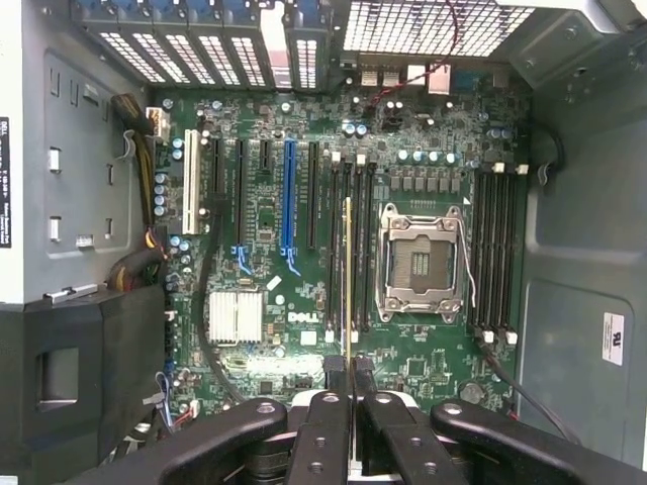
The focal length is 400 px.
Input: Pixel [18, 38]: more than 0.27 metres from the lens or not? (Y/N)
Output: N
Input: I'm wondering how far pixel [18, 38] is from the empty processor socket near [422, 264].
Output: They're about 0.303 metres apart.
Input: In this photo, does the empty processor socket near [422, 264] lie less than 0.15 metres from the point the shot was taken from? (Y/N)
Output: N
Input: distance pixel [24, 68] and pixel [429, 151]
Output: I'd say 0.281 metres.
Input: How much distance separates the camera from pixel [24, 68]?
Output: Around 0.195 metres.
Input: Which one's nearer, pixel [198, 173] or pixel [576, 324]?
Output: Pixel [576, 324] is nearer.
